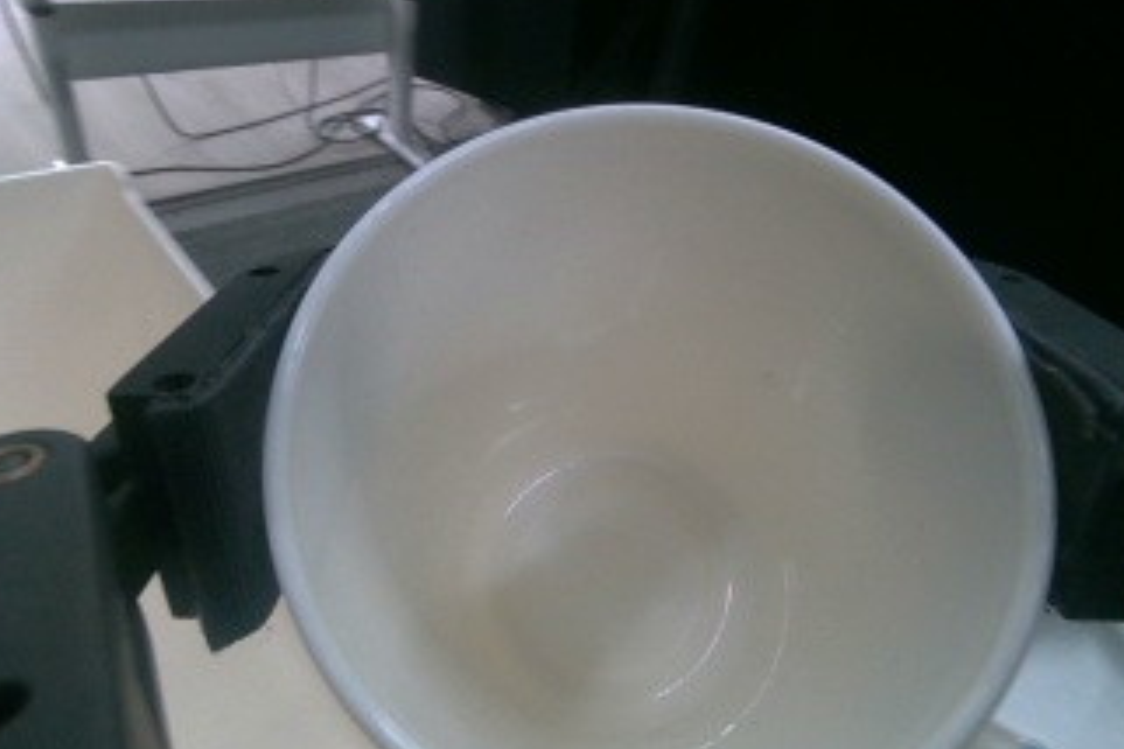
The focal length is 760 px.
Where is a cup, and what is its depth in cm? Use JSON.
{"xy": [656, 456], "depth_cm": 12.2}
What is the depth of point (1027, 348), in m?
0.083
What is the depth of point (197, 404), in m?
0.072
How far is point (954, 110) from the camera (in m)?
1.077
